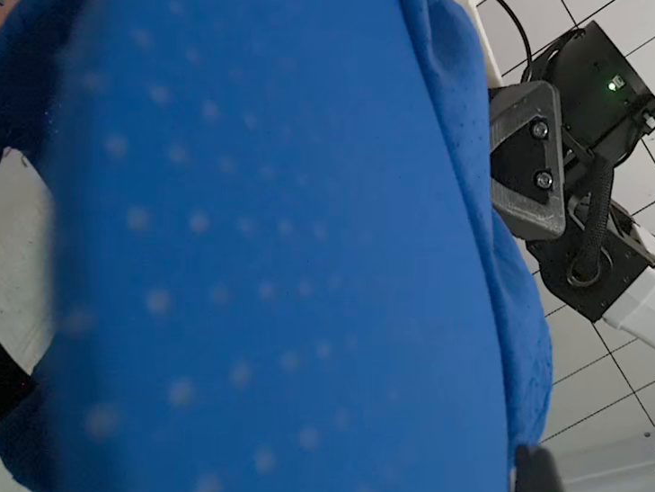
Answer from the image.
The 3D distance between point <562, 129> and point <608, 274> comes to ten centimetres.
The camera's distance to point <562, 129> comes out to thirty-one centimetres.
Of point <650, 247> and point <533, 171>, nearest the camera position is point <533, 171>.
The extra depth of point <631, 478> over point <621, 294> is twelve centimetres.
The distance from point <598, 295> to point <650, 247> is five centimetres.
Point <598, 295> sits thirty-five centimetres from the camera.
